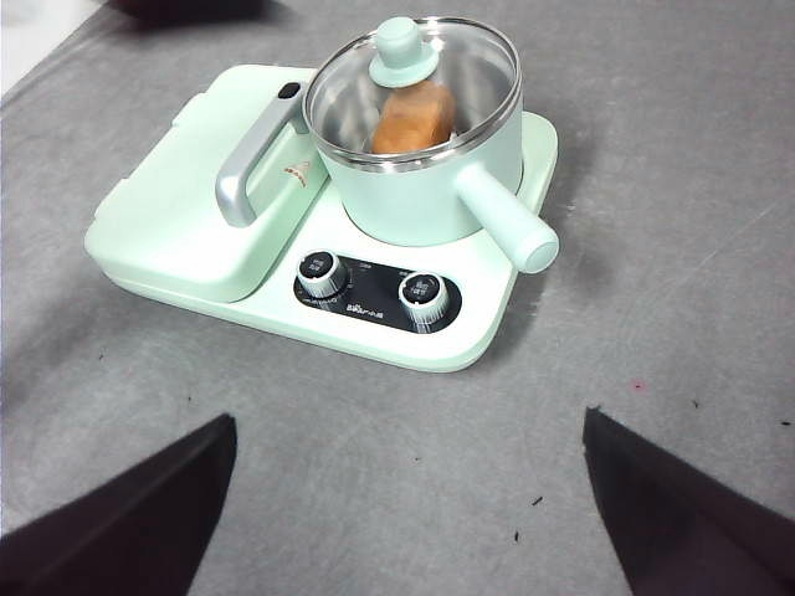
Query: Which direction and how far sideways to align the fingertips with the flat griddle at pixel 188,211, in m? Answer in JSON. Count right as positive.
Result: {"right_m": -0.179}
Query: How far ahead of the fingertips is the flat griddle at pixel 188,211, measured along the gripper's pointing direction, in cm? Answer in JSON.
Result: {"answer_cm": 34.8}
